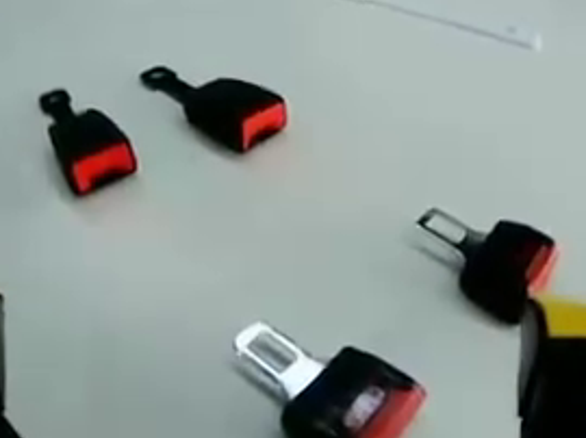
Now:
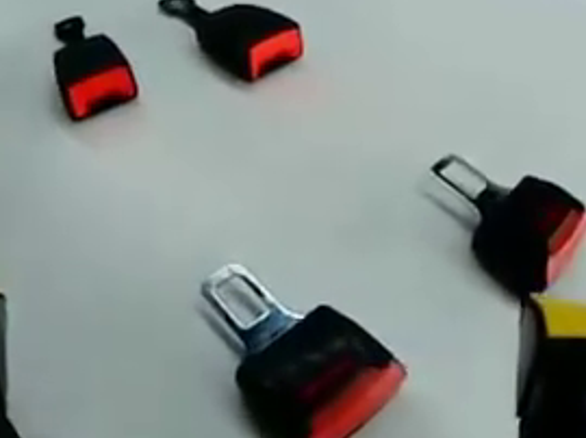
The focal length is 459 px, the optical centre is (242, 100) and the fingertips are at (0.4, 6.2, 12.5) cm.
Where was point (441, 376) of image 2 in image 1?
[450, 395]
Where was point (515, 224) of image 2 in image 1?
[495, 262]
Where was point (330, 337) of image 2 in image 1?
[359, 371]
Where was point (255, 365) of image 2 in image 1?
[296, 406]
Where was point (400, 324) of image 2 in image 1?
[408, 356]
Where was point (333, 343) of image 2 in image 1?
[362, 376]
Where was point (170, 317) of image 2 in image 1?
[203, 375]
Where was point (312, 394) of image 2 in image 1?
[351, 422]
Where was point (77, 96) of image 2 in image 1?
[80, 172]
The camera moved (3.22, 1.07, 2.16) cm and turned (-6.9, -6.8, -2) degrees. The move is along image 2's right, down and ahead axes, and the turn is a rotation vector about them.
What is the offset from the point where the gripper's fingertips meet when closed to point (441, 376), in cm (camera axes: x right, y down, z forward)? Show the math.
Match in image 1: (450, 395)
Lens distortion: too large to triangulate
Estimated depth ≈ 14.7 cm
Right of the camera ≈ 8.0 cm
Down from the camera ≈ 11.1 cm
Offset = (right, down, depth) - fingertips = (8.0, 11.1, 14.7) - (0.4, 6.2, 12.5) = (7.6, 4.9, 2.2) cm
Would closing now pinch that exact spot? no
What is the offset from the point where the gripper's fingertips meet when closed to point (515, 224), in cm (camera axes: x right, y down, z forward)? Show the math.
Match in image 1: (495, 262)
Lens distortion: too large to triangulate
Estimated depth ≈ 17.1 cm
Right of the camera ≈ 12.0 cm
Down from the camera ≈ 5.4 cm
Offset = (right, down, depth) - fingertips = (12.0, 5.4, 17.1) - (0.4, 6.2, 12.5) = (11.6, -0.8, 4.6) cm
Would closing now pinch that exact spot? no
